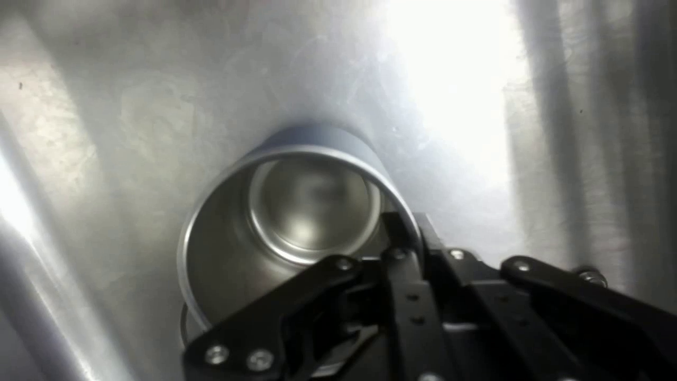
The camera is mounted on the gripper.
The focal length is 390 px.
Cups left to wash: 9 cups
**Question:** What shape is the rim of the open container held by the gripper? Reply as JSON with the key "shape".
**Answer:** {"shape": "round"}

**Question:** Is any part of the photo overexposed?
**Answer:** Yes, there is a bright washed-out glare on the metal surface toward the upper right.

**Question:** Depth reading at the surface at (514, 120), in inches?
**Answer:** 9.1 inches.

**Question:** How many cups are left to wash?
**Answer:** 9 cups

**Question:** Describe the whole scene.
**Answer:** A black robotic gripper is at the edge of a metal cup, seen from above with its empty-looking interior visible. The cup is on a shiny, scuffed metal surface that looks like the inside of a sink. Bright light reflects off the metal.

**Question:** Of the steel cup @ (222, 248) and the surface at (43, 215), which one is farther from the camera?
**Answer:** The surface at (43, 215).

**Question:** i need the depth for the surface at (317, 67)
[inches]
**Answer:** 8.8 inches.

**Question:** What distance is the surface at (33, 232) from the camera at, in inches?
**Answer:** 9.8 inches.

